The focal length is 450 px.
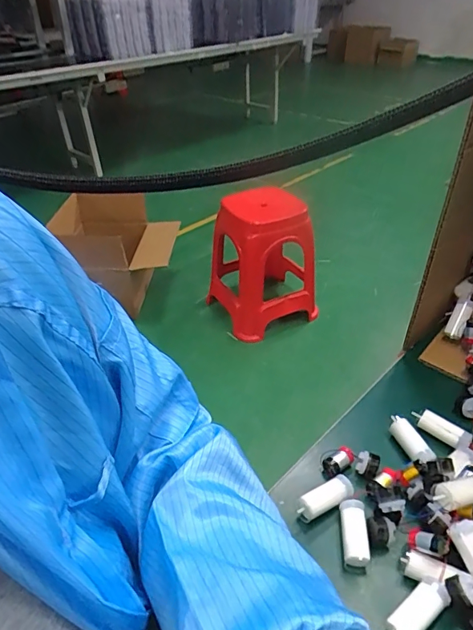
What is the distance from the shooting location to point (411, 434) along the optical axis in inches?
17.44

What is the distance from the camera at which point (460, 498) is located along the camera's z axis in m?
0.34

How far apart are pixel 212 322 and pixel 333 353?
495 mm

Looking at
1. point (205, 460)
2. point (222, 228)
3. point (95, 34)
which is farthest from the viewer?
point (95, 34)

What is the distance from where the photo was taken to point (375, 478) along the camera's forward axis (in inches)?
16.04

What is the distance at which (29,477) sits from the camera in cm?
21.6

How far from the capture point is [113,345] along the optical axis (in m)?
0.28

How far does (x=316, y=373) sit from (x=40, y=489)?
1.38 metres

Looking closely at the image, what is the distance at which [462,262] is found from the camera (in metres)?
0.55

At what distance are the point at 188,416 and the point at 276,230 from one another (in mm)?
1200

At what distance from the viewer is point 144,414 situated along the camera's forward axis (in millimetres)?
313

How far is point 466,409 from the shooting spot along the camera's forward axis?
1.533ft

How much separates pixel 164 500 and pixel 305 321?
1515 millimetres

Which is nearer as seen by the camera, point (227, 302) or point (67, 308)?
point (67, 308)

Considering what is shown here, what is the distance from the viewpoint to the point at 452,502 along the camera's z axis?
345 millimetres

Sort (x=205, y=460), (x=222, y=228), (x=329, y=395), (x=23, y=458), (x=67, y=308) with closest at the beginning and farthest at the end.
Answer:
(x=23, y=458) < (x=67, y=308) < (x=205, y=460) < (x=329, y=395) < (x=222, y=228)

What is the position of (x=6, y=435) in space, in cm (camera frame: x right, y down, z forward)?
(-10.5, 5.5, 20.6)

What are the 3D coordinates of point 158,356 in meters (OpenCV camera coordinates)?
(-0.062, 0.033, 0.358)

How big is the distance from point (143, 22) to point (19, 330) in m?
2.76

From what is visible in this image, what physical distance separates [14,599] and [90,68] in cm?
279.9

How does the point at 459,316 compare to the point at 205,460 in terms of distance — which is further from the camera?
the point at 459,316

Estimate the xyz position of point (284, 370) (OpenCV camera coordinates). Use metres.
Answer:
(0.167, 0.195, 1.585)

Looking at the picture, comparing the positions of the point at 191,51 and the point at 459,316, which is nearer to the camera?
the point at 459,316
